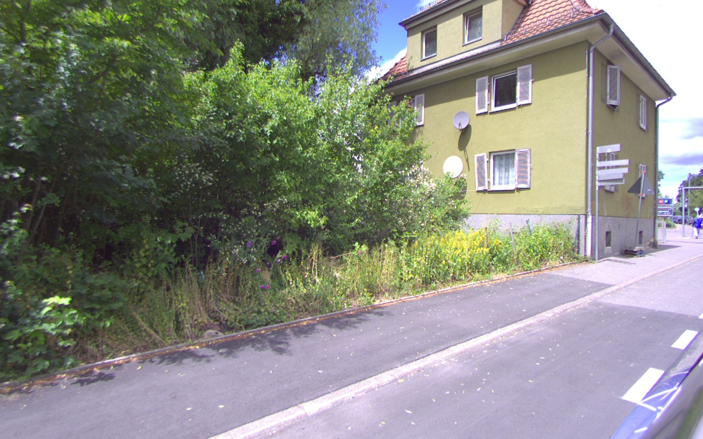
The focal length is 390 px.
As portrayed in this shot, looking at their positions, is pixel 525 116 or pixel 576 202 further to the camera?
pixel 525 116

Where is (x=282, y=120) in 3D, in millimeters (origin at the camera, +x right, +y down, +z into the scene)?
(-1121, -1539, 6235)

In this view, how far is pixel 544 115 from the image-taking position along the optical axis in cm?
1289

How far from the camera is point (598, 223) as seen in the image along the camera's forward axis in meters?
12.4

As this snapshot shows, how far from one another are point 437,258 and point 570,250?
19.4 ft

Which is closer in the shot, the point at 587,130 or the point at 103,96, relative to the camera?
the point at 103,96

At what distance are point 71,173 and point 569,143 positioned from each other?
1297 cm

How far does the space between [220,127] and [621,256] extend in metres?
13.6

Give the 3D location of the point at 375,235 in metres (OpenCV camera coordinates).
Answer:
(0.47, 0.31, 7.89)

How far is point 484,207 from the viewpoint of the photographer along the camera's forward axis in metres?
14.5

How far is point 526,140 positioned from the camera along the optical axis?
13345 mm

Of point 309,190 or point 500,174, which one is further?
point 500,174

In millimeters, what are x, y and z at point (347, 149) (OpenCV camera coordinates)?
(-82, -1270, 7272)

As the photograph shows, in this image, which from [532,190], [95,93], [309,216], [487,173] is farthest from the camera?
[487,173]

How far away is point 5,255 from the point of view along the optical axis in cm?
345

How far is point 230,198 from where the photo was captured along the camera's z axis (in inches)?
286

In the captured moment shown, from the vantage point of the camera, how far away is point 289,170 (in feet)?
20.5

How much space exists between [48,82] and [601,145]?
44.1 feet

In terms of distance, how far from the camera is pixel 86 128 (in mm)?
3641

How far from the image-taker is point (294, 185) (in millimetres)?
7170

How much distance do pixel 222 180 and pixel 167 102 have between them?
2.04 meters

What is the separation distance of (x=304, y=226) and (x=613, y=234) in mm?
12113

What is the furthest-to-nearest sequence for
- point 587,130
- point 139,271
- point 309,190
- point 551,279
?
1. point 587,130
2. point 551,279
3. point 309,190
4. point 139,271
